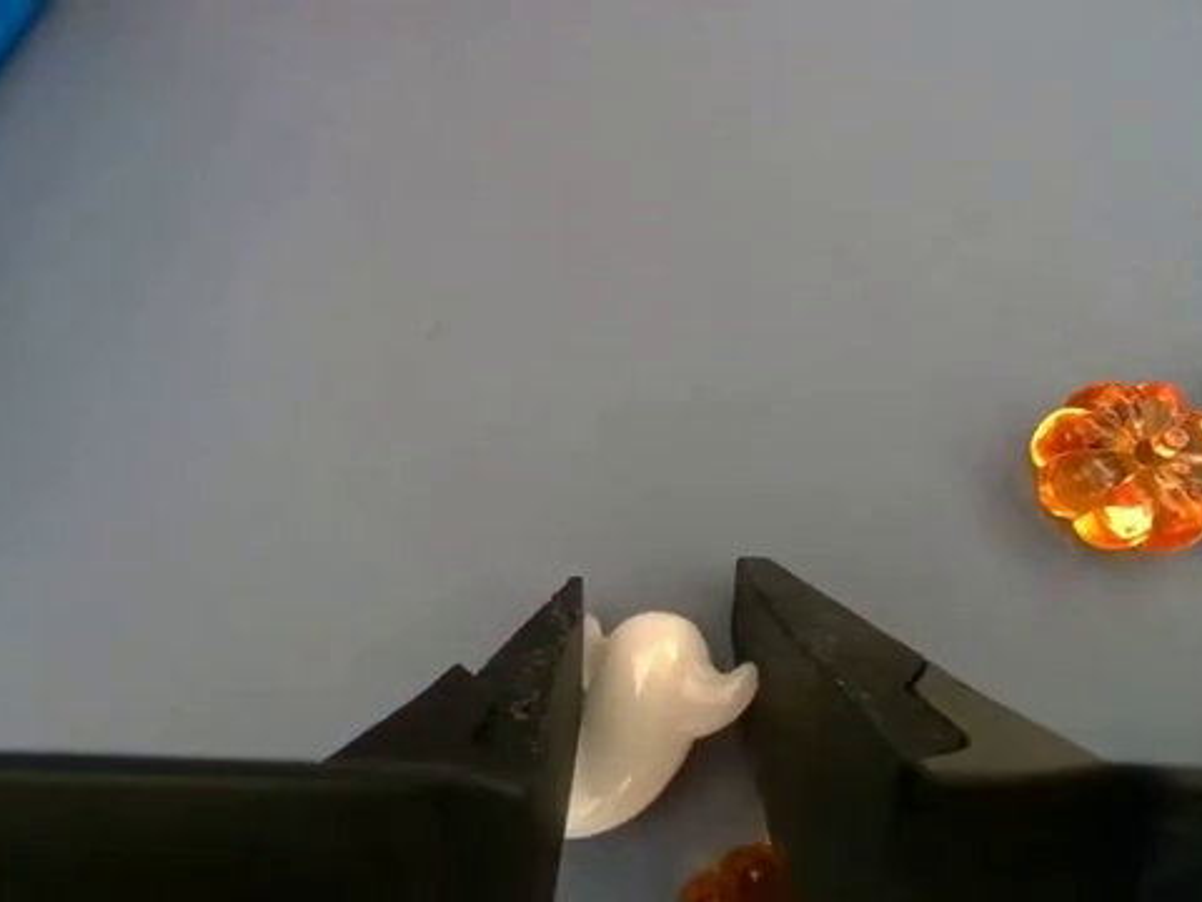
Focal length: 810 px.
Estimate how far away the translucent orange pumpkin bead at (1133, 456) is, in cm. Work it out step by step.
True size ≈ 2.2 cm
Edges: (1133, 384), (1133, 549)
Apparent size = 549 − 384 = 165 px
Distance = focal length × true size / apparent size = 810 × 2.2 / 165 = 10.8 cm
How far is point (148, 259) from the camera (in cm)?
13.7
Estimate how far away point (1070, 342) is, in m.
0.120
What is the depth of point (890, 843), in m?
0.060
